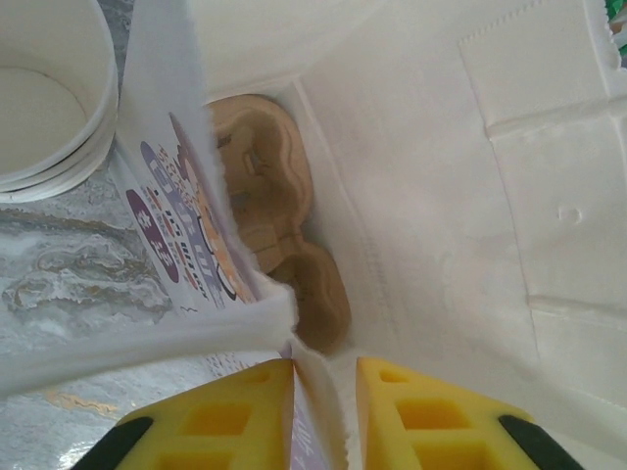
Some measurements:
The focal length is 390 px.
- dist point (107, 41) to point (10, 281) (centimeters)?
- 21.1 centimeters.
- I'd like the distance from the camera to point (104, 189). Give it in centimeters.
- 28.5 centimeters.
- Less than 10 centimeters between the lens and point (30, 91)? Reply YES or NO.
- NO.
